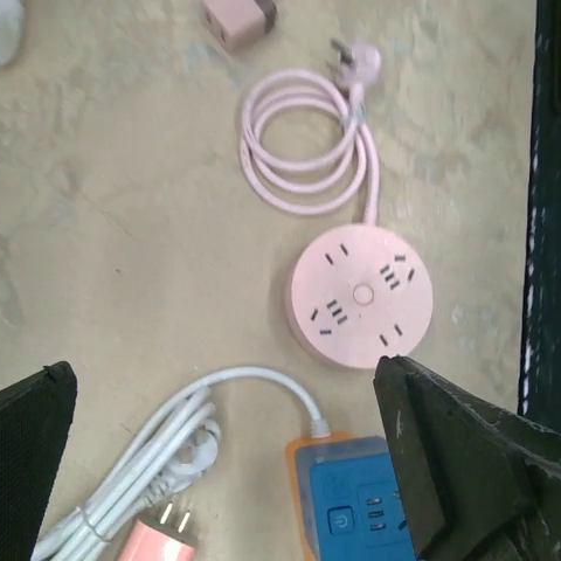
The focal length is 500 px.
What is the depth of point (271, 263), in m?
0.371
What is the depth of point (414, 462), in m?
0.130
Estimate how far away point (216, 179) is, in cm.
37.8
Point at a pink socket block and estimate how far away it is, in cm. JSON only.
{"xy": [230, 26], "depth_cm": 37.6}
